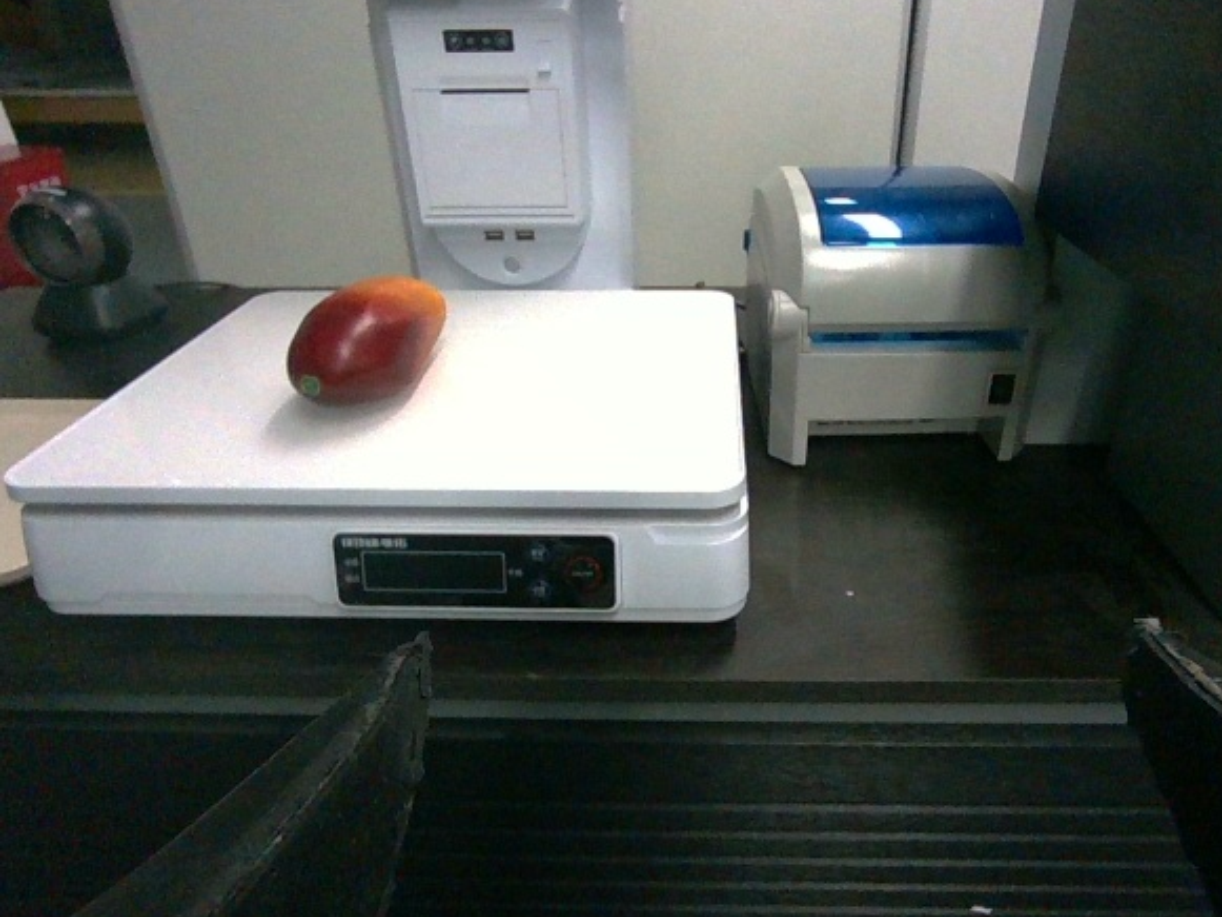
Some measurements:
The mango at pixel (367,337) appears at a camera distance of 42 centimeters.
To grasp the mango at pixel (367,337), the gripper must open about 7 centimeters.
